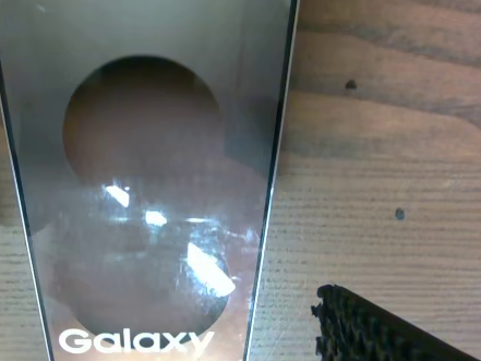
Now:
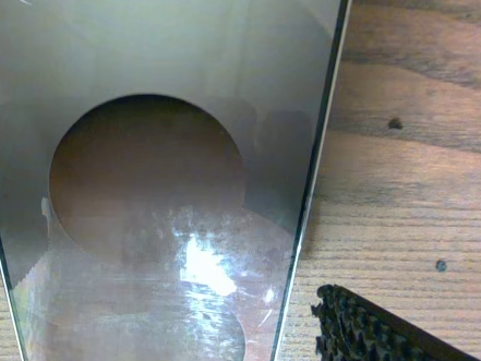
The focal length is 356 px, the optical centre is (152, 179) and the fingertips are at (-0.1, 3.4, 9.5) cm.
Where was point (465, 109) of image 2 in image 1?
[409, 73]
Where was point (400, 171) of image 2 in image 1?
[358, 127]
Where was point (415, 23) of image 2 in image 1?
out of view
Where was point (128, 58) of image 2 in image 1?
[127, 29]
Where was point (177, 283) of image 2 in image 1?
[170, 222]
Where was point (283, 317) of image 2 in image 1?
[261, 256]
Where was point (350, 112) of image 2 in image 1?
[312, 75]
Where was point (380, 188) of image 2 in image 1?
[342, 142]
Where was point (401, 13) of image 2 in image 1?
out of view
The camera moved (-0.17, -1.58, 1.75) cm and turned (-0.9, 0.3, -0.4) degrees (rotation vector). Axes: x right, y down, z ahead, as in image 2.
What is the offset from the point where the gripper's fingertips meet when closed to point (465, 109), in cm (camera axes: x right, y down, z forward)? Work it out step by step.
In image 1: (409, 73)
Lens distortion: small
With the camera's turn undone = (409, 73) rotated by (0.9, -0.3, 0.4) degrees = (408, 69)
Parallax in x = 408 - 465 = -57 px
Pixels from centre = 408 - 152 = 256 px
Depth = (focal length · move right - pixels from centre · move ahead) / parallax = (356 · (-0.17) - 256 · 1.75) / (-57) = (-60.52 - 448) / (-57) = -508.52 / (-57) = 8.9 cm
Right of the camera = (x - centre x) · depth / focal length = (465 - 152) · 8.9 / 356 = 7.8 cm
Down from the camera = (y - centre y) · depth / focal length = (109 - 179) · 8.9 / 356 = -1.8 cm
Offset = (right, down, depth) - fingertips = (7.8, -1.8, 8.9) - (-0.1, 3.4, 9.5) = (7.9, -5.2, -0.6) cm
If I closed now, would that point be between the fingertips? no
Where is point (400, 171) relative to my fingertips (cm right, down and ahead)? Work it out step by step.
In image 1: (358, 127)
Lens distortion: small
With the camera's turn undone = (358, 127) rotated by (0.9, -0.3, 0.4) degrees = (356, 123)
Parallax in y = 123 - 171 = -48 px
Pixels from centre = 123 - 179 = -56 px
Depth = (focal length · move down - pixels from centre · move ahead) / parallax = (356 · (-1.58) - (-56) · 1.75) / (-48) = (-562.48 - (-98)) / (-48) = -464.48 / (-48) = 9.7 cm
Right of the camera = (x - centre x) · depth / focal length = (400 - 152) · 9.7 / 356 = 6.8 cm
Down from the camera = (y - centre y) · depth / focal length = (171 - 179) · 9.7 / 356 = -0.2 cm
Offset = (right, down, depth) - fingertips = (6.8, -0.2, 9.7) - (-0.1, 3.4, 9.5) = (6.9, -3.6, 0.2) cm
If I closed now, would that point be between the fingertips? no
